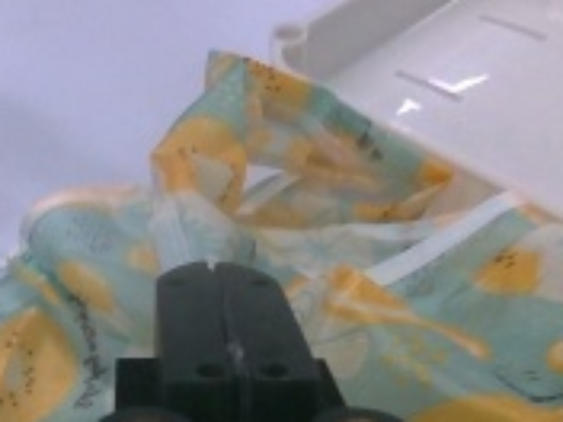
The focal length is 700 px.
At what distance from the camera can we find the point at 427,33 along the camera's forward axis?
1.217ft

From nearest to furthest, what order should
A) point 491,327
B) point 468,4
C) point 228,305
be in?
point 228,305, point 491,327, point 468,4

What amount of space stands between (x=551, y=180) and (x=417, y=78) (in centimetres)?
8.2

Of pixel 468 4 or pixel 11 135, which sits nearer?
pixel 11 135

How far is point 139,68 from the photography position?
0.364m

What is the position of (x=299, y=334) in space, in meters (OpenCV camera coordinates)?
(0.002, 0.016, 0.092)

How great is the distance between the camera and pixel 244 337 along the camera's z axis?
90 millimetres

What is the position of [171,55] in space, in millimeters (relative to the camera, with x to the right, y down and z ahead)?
(-59, -81, 371)

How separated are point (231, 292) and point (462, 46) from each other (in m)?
0.283

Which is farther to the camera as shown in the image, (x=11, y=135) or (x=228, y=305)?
(x=11, y=135)

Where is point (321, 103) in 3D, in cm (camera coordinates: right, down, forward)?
(1.2, -3.5, 24.0)

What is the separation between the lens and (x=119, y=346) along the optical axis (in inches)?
7.27

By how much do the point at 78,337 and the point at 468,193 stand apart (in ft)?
0.447

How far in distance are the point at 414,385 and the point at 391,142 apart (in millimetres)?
106

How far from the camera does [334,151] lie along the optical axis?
0.246 meters

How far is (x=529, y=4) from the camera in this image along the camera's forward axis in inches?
15.18

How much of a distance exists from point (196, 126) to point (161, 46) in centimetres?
17.1

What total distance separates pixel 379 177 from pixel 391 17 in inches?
5.40

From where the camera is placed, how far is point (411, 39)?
0.367 m

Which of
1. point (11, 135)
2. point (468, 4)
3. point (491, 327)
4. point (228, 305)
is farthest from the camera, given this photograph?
point (468, 4)

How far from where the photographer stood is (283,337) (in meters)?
0.091

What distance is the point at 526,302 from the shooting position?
191mm
